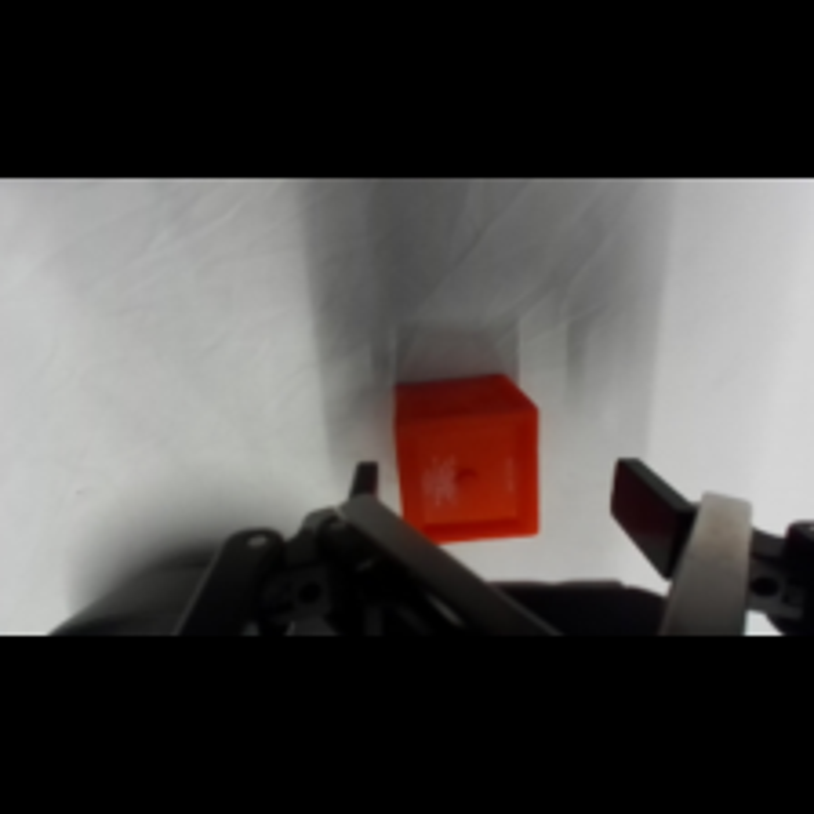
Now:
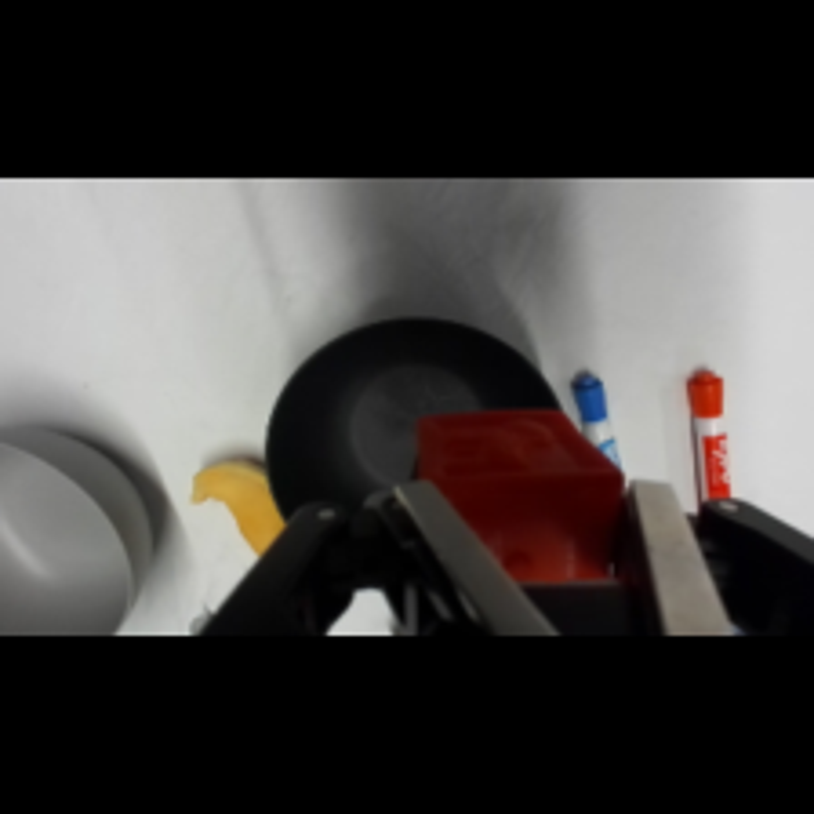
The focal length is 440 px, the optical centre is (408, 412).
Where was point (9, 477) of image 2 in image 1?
out of view
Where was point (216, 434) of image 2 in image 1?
out of view
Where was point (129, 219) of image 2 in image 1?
out of view
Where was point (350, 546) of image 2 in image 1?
on the gripper
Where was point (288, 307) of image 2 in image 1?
[80, 503]
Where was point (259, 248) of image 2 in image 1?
[44, 432]
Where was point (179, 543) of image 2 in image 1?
out of view
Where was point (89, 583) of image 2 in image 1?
out of view
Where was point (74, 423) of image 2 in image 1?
out of view
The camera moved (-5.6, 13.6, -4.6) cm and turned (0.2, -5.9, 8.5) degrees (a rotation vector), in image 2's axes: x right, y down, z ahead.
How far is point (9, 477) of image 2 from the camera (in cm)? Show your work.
In image 1: out of view, so can't triangulate
Depth by eye ≈ 32.1 cm
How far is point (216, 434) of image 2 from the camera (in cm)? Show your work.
In image 1: out of view, so can't triangulate
Depth by eye ≈ 30.8 cm
